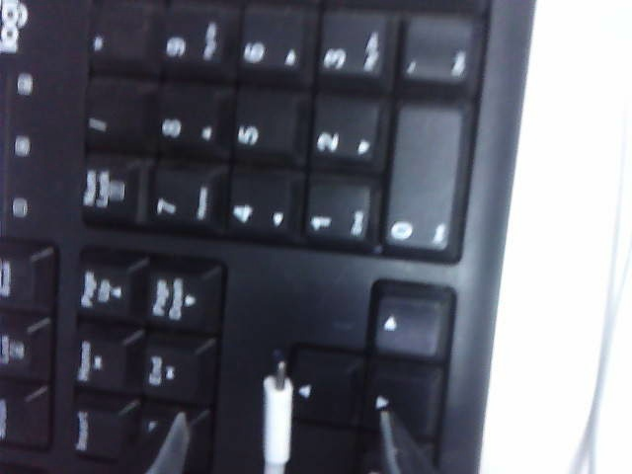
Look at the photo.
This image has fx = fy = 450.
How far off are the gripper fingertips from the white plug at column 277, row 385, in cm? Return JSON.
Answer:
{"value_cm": 1.3}
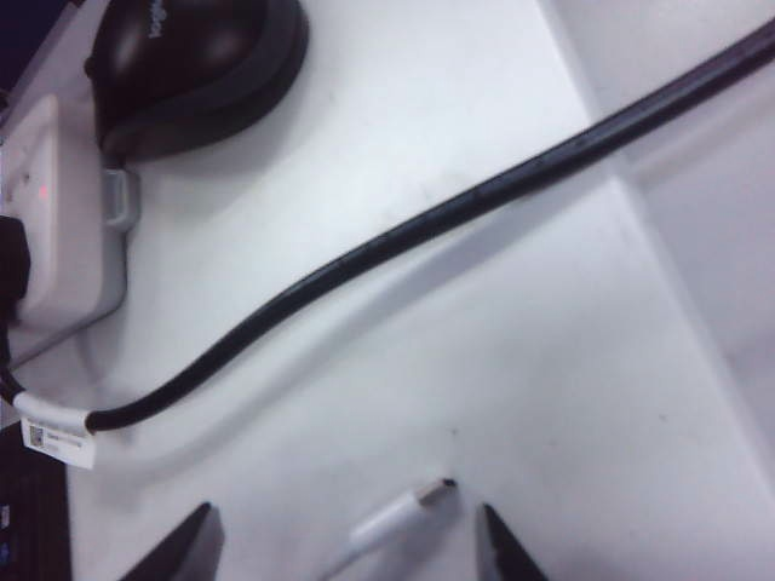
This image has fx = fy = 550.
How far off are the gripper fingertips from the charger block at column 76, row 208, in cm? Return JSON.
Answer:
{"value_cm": 17.7}
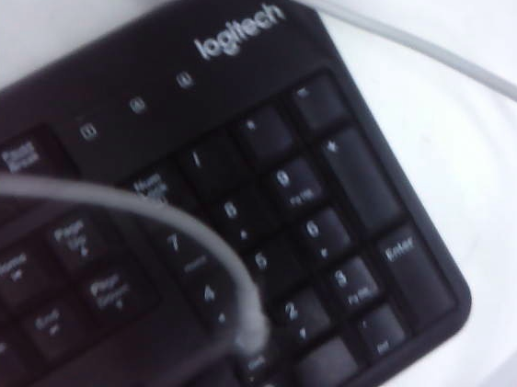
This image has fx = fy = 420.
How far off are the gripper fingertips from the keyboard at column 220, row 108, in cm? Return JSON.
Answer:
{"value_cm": 6.5}
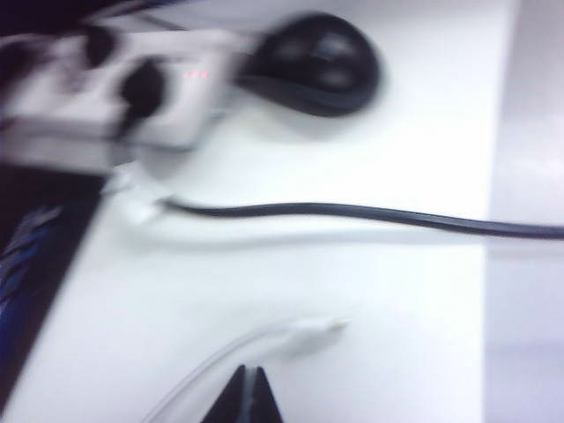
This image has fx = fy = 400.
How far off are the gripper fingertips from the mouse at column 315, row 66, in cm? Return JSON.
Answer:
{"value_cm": 18.6}
